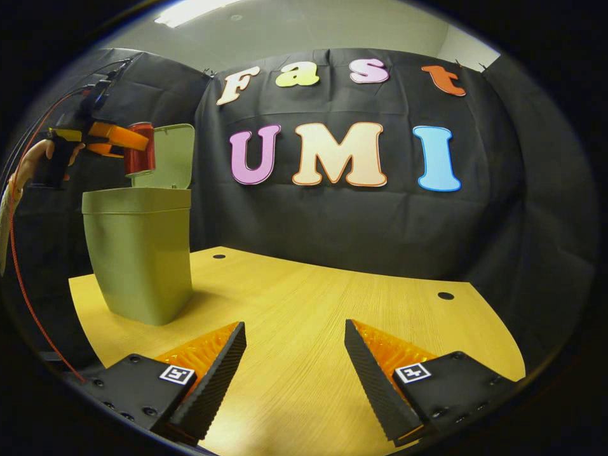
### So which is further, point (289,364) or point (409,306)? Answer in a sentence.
Ranking point (289,364) and point (409,306) by depth, the farther comes out as point (409,306).

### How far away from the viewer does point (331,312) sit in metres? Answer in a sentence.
The photo places point (331,312) at a depth of 0.406 meters.

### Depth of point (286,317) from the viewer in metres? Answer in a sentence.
The photo places point (286,317) at a depth of 0.375 meters.

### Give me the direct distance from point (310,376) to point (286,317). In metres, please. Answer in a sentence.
A string stretched from point (310,376) to point (286,317) would measure 0.172 meters.

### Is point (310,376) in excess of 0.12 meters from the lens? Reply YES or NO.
YES.

